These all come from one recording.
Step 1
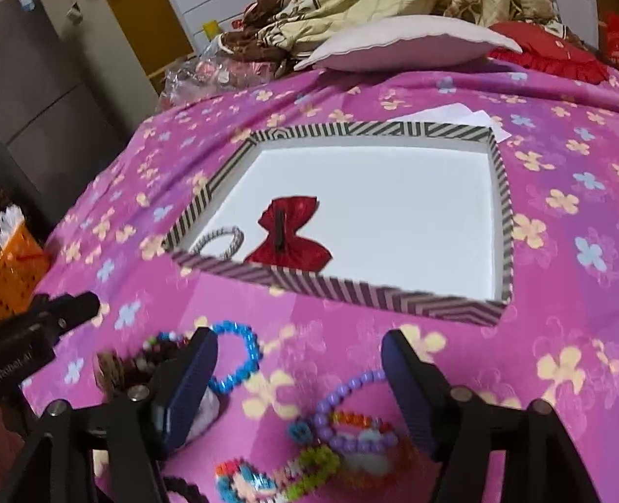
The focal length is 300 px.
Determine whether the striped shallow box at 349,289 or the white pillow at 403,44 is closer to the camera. striped shallow box
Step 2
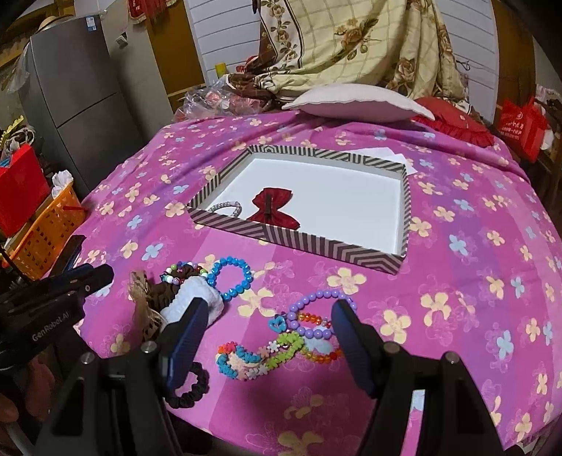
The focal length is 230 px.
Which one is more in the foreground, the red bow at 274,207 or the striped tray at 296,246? striped tray
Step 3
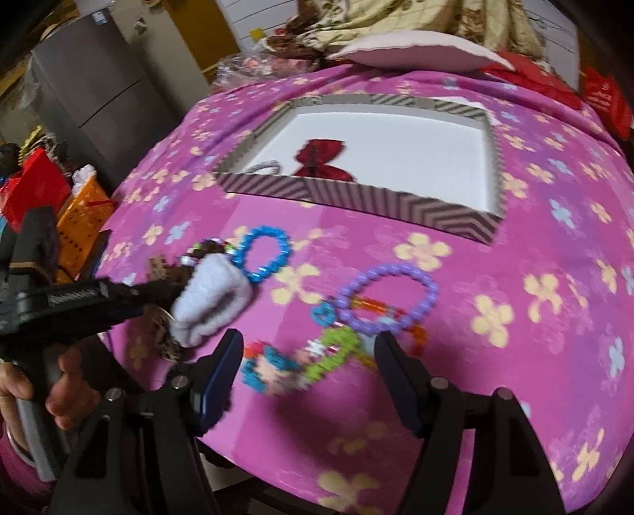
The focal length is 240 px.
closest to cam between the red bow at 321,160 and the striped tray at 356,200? striped tray
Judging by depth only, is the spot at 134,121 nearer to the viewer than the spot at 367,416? no
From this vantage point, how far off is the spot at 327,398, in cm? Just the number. 14.9
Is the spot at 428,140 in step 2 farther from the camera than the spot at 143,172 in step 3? no
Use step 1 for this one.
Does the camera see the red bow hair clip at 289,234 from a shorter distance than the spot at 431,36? yes
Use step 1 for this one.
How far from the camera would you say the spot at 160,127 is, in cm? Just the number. 70.7
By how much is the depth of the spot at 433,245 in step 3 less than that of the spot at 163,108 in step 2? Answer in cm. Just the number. 119.8
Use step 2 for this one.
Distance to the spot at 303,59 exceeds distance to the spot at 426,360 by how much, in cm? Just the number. 77.6
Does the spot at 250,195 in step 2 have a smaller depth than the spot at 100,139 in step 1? yes
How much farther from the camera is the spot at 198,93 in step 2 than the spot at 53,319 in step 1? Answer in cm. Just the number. 76.7
